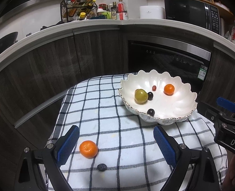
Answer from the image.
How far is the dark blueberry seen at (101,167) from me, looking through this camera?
6.5 inches
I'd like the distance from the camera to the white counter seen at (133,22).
20.0 inches
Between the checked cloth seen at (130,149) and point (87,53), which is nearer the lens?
the checked cloth seen at (130,149)
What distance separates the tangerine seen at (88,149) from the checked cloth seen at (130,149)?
4.1 inches
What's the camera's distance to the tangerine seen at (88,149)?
7.3 inches
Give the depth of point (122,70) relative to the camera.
32.9 inches
